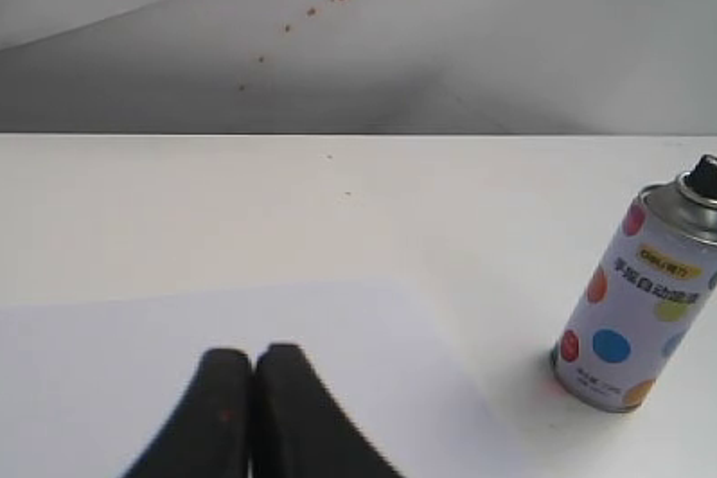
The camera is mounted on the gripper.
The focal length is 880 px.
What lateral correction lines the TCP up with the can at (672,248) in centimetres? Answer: right by 22.9cm
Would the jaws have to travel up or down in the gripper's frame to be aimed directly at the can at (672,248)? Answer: down
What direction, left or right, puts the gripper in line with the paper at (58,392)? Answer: left
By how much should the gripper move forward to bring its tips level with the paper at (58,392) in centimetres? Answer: 30.9cm
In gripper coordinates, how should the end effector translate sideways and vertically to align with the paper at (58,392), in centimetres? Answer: left by 10.2cm and down by 18.5cm
